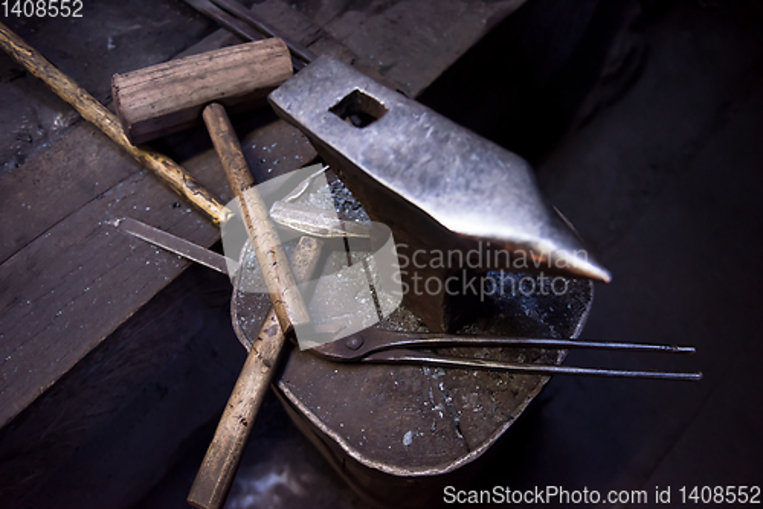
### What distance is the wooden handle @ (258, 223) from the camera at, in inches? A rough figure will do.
The wooden handle @ (258, 223) sits about 22 inches away.

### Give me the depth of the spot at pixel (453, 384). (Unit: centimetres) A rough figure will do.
Around 51 centimetres.

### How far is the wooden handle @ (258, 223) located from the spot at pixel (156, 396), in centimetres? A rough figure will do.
Approximately 40 centimetres.

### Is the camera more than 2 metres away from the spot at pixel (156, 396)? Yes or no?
no

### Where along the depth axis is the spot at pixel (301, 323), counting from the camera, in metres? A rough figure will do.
Close to 0.51 metres.

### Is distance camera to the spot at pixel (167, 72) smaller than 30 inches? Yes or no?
yes

